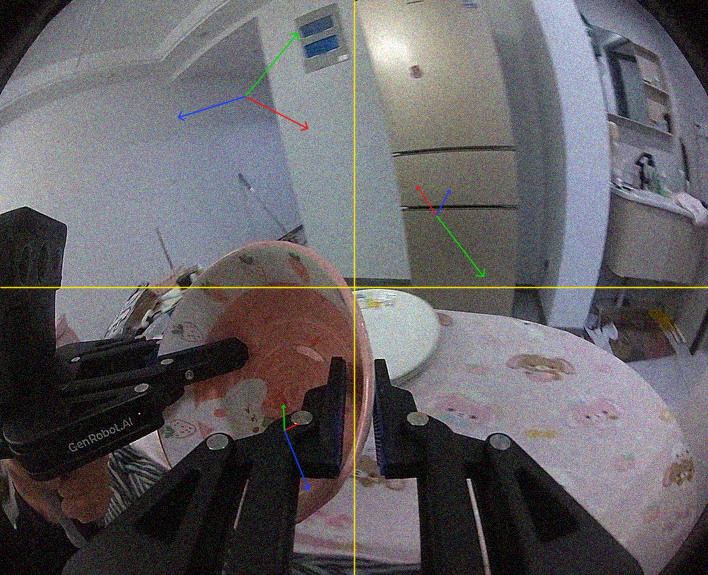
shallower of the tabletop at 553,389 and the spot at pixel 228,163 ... The tabletop at 553,389
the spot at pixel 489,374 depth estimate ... 0.30 m
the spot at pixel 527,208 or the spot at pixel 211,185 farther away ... The spot at pixel 211,185
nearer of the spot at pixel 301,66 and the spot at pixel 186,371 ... The spot at pixel 186,371
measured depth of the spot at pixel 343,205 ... 1.82 m
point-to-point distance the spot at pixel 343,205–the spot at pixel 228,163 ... 1.74 m
